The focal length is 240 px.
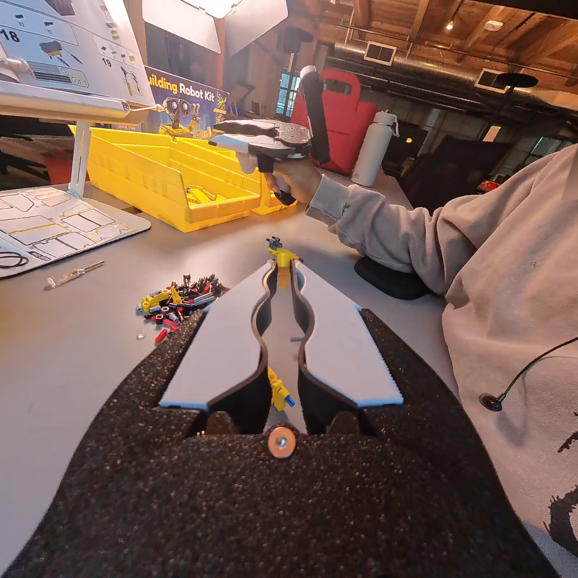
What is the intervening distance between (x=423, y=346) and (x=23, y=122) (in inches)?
96.83

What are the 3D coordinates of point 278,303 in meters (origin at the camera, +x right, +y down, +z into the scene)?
(-0.014, 0.019, 0.327)

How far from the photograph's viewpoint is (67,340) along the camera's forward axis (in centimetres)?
21.3

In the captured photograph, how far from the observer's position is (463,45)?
477.2 cm

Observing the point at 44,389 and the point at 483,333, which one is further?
the point at 483,333

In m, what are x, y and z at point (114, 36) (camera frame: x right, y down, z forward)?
(-0.227, -0.329, 0.316)

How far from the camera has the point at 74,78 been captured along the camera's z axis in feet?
0.89

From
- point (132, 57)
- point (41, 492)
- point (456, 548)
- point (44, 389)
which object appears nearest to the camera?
point (456, 548)

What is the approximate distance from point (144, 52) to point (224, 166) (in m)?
0.28

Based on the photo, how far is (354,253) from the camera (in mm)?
532

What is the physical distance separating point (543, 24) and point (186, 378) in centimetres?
692.0

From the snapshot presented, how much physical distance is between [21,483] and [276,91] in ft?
18.78

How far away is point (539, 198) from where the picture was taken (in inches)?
10.83

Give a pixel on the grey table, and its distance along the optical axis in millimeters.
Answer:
[78, 344], 213 millimeters

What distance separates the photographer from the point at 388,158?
4.60 metres

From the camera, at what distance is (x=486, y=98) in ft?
16.02

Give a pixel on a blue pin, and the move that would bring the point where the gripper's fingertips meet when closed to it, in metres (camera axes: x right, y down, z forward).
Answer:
(290, 400), offset (0.001, 0.103, 0.040)

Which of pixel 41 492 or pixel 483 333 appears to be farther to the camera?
pixel 483 333

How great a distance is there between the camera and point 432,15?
4.43 metres
